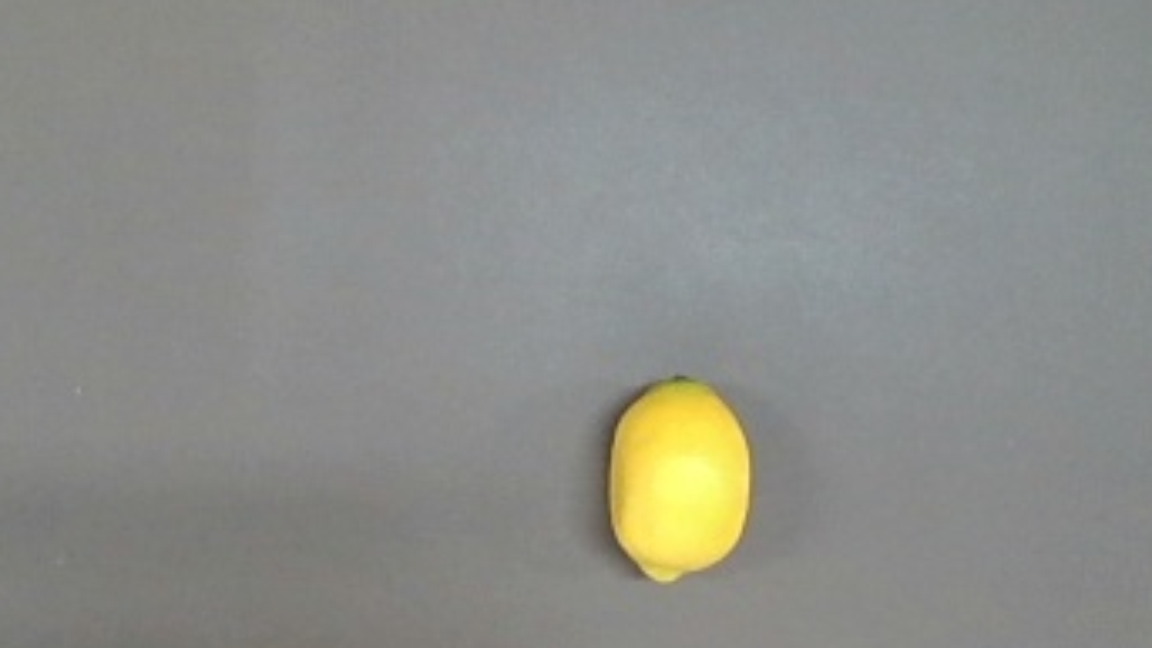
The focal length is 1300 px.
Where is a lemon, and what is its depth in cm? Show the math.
Position in the image: (676, 485)
Endpoints: (678, 377), (678, 579)
Size in the image = 579 - 377 = 202 px
Real size ≈ 8.9 cm
Depth = focal length · real size / size in the image = 1300 · 8.9 / 202 = 57.3 cm
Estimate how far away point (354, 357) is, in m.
0.61
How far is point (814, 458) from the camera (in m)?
0.61
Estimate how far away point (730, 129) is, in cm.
59.1
